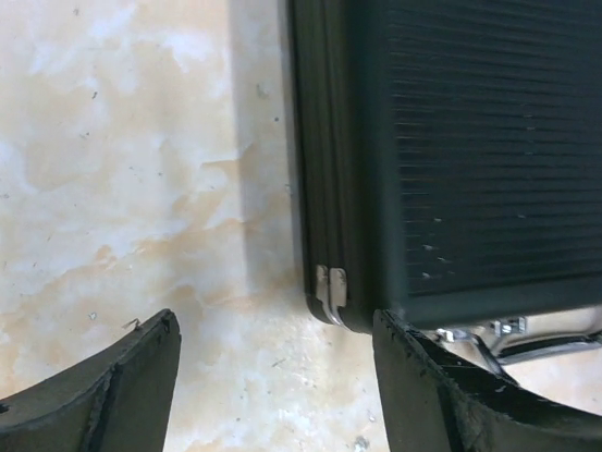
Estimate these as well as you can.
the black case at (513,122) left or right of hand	Right
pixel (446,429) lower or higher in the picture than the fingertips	Lower
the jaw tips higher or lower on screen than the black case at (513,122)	Lower
